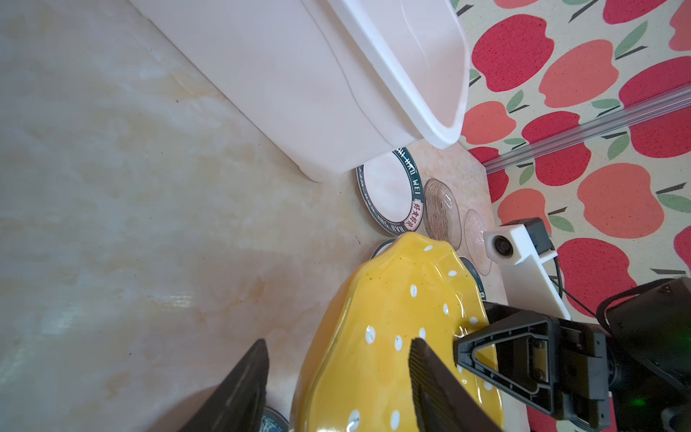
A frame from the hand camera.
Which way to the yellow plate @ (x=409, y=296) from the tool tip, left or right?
Right
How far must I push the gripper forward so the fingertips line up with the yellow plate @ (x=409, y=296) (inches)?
2.3 inches
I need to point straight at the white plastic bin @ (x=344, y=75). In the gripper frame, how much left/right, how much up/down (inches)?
0.1 inches to the right, 3.6 inches up
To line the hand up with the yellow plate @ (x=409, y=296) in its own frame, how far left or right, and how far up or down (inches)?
1.8 inches to the right, 1.3 inches down
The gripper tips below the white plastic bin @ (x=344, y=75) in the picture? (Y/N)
Y
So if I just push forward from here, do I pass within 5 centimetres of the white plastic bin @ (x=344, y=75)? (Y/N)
N
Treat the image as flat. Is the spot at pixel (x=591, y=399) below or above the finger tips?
Below
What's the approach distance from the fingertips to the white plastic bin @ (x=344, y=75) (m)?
0.153 metres
